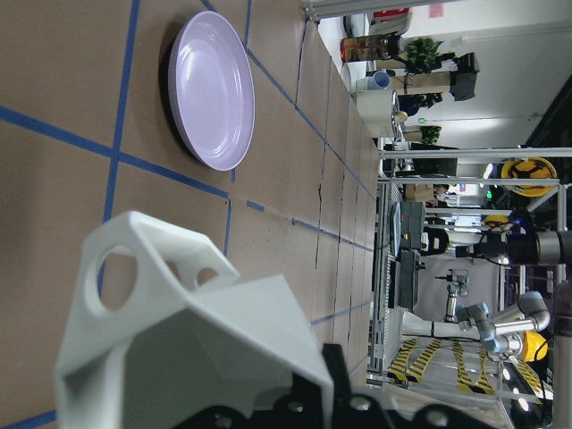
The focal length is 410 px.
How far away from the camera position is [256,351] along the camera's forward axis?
5.02 inches

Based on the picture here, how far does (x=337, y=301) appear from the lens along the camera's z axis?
4.288 ft

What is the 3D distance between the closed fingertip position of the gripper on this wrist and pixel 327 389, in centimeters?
3.8

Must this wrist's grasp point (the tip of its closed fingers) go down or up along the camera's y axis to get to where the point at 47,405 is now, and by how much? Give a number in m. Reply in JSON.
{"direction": "down", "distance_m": 0.102}

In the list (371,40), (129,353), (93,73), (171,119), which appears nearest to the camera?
(129,353)

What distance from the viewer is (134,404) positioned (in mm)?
164

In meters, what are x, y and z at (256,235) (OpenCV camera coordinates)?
(-0.059, 0.038, 0.720)

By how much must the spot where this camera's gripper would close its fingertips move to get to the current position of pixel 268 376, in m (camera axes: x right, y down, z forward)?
(-0.021, 0.014, 0.023)

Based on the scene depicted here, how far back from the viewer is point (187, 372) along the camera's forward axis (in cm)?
18.2

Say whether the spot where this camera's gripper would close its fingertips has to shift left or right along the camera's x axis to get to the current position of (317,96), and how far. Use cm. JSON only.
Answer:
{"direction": "right", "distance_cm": 5.7}

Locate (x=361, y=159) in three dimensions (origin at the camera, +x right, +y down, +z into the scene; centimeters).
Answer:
(27.4, -20.8, 158.1)

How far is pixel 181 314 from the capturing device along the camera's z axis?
0.437ft

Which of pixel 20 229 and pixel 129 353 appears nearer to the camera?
pixel 129 353

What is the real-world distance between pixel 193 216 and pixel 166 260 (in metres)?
0.360

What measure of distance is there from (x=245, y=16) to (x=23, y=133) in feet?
1.434

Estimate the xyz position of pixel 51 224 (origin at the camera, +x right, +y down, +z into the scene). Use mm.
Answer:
(-197, 9, 341)

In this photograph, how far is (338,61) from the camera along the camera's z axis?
1450mm

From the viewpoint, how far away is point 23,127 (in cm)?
31.5

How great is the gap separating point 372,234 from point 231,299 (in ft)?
5.972

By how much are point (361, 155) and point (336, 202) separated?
15.96 inches

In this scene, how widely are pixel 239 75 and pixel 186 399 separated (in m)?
0.512

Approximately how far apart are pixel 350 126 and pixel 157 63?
100.2cm

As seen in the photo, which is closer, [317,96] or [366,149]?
[317,96]

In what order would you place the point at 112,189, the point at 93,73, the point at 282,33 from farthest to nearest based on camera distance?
the point at 282,33 → the point at 112,189 → the point at 93,73

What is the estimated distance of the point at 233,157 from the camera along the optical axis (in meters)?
0.590

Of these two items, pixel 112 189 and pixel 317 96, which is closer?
pixel 112 189

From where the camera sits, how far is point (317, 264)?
108.3 cm
